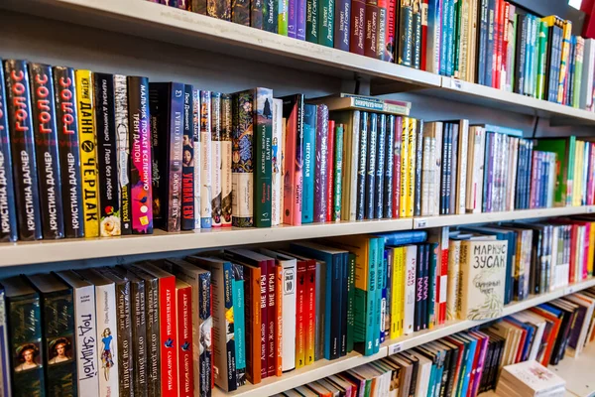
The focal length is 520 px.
To grasp the green book spine located at (x=263, y=156), what opening width is needed?
A) 0.037 metres
B) 0.026 metres
B
To grasp the black book spine located at (x=47, y=149), what opening width is needed?
A) 0.024 metres
B) 0.038 metres
A
Work out whether the green book spine located at (x=263, y=156) or the yellow book spine located at (x=87, y=152) is the more distant one.
A) the yellow book spine
B) the green book spine
B
Okay, and how long is the yellow book spine located at (x=87, y=152)?
A) 0.207 metres
B) 0.304 metres
A
What length does the hardcover book located at (x=22, y=150) have?
A) 0.209 metres
B) 0.139 metres
A
For the log: distance between the green book spine located at (x=263, y=156) and the hardcover book located at (x=22, y=150)?
A) 0.649 metres
B) 0.327 metres
B
